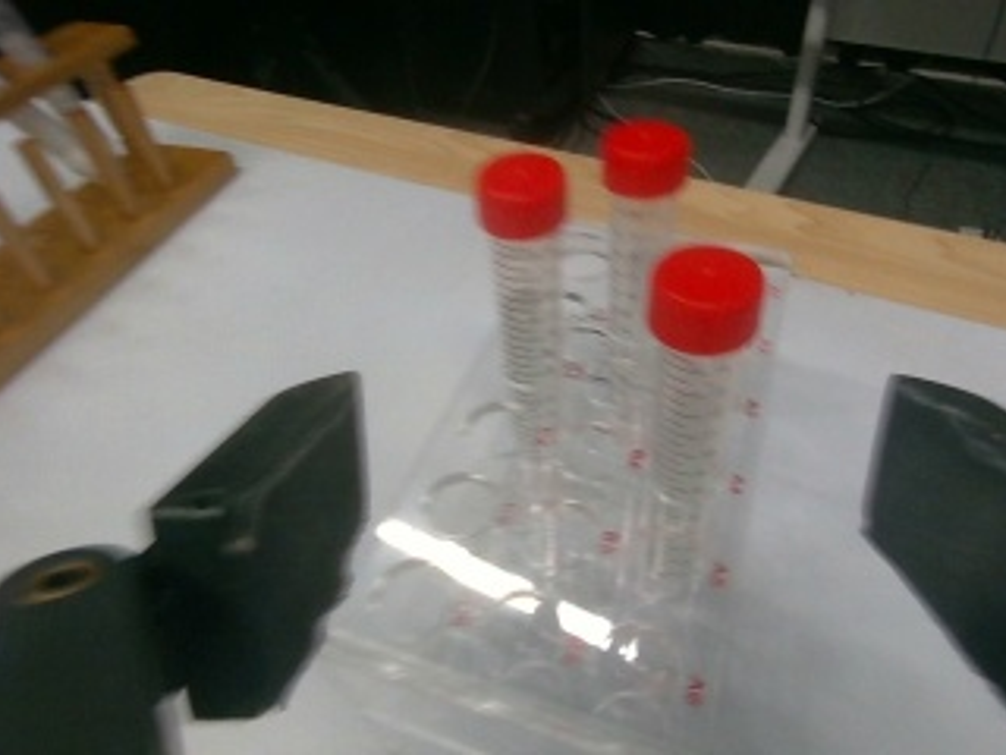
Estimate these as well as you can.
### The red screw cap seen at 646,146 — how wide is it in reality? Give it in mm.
approximately 19mm

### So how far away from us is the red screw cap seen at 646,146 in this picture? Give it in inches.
approximately 6in

